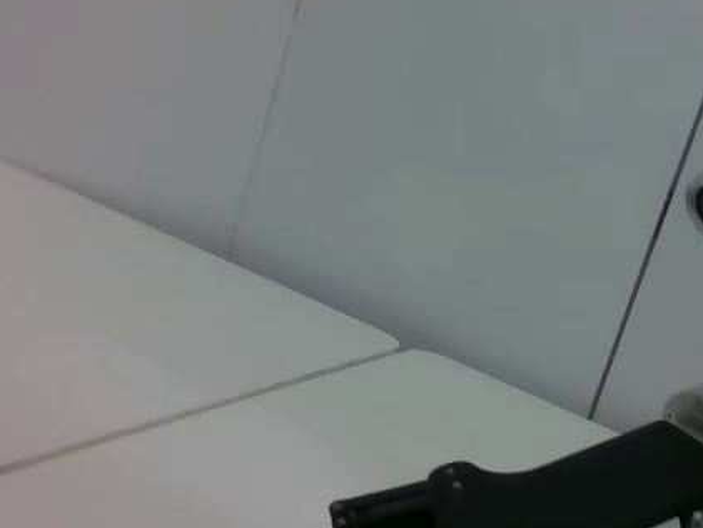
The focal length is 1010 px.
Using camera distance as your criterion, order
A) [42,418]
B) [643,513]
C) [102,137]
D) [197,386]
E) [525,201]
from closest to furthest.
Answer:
[643,513]
[42,418]
[197,386]
[525,201]
[102,137]

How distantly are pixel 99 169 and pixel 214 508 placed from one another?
2.036 ft

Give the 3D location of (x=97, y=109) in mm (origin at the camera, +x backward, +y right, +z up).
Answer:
(-1053, -260, 159)

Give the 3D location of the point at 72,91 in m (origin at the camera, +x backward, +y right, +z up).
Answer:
(-1.062, -0.288, 0.179)

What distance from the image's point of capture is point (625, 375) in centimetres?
85.3

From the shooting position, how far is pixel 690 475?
350 mm

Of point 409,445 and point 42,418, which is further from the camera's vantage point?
point 409,445

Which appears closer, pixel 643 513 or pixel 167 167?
pixel 643 513

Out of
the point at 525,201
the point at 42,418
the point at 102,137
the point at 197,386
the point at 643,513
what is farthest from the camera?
the point at 102,137

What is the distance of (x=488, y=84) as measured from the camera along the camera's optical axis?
88.6 centimetres

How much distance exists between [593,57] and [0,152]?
63.4cm

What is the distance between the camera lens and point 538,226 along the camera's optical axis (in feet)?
2.87

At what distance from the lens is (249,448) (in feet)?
1.94

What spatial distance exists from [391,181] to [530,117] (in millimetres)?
141

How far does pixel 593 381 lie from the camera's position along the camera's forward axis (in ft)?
2.84

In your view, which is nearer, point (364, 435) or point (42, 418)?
point (42, 418)

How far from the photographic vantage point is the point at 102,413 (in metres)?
0.58

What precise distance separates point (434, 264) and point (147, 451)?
42.3 centimetres

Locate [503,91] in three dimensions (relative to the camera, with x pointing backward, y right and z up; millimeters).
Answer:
(-880, 133, 151)

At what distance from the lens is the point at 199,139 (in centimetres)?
100.9

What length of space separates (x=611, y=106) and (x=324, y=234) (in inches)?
11.43

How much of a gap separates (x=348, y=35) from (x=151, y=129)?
0.760ft

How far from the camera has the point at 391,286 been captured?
0.94m
